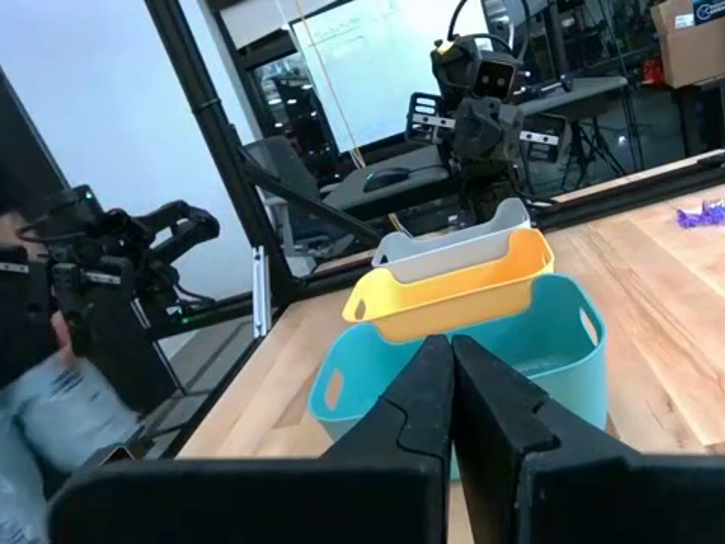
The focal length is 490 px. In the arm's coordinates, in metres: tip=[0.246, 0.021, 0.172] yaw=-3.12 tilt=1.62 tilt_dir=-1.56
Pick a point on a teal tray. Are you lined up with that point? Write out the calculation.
Teal tray: pixel (544, 342)
Going straight down, the gripper lands: below the image
Error right in the image ≈ 0.059 m
Error up in the image ≈ 0.283 m
Image right, in the arm's axes = (cos(yaw), sin(yaw)) = (cos(-3.12), sin(-3.12)) = (-1.000, -0.022)
Image up, in the arm's axes = (-sin(yaw), cos(yaw)) = (0.022, -1.000)
Move = error right × image right + error up × image up = 0.059 × (-1.000, -0.022) + 0.283 × (0.022, -1.000) = (-0.053, -0.284) m
Target = tip + move = (0.246, 0.021) + (-0.053, -0.284) = (0.193, -0.263) m
Length of the move = √((-0.053)² + (-0.284)²) = 0.289 m
Lined up (within 0.02 m)? 0.289 ≥ 0.02, so no
